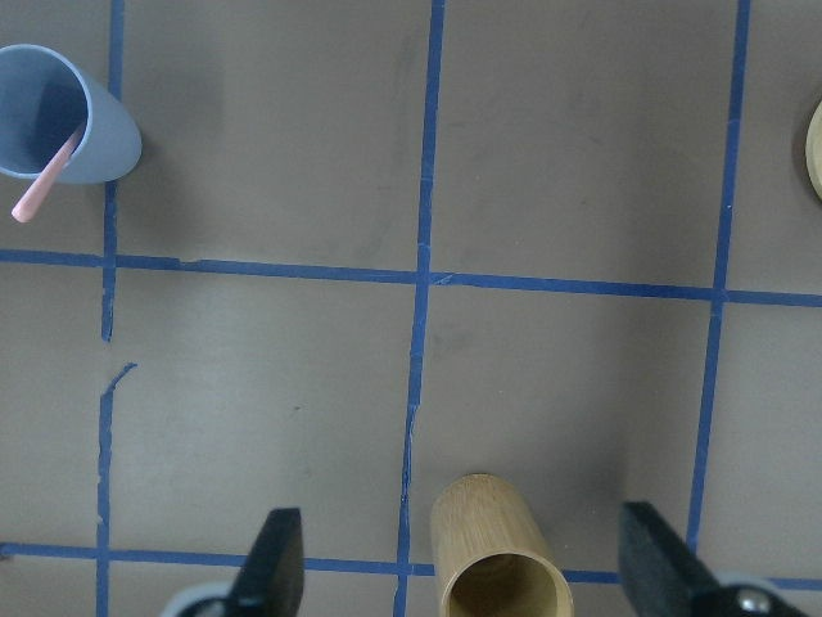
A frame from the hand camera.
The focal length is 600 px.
[request] how far is the cup seen at (64, 116) in front of gripper along the direction its pointing
[reply] roughly 0.291 m
[request] What's the left-right and up-down distance between where the gripper is pointing and the cup seen at (64, 116)?
[reply] left: 0.266 m, then up: 0.166 m
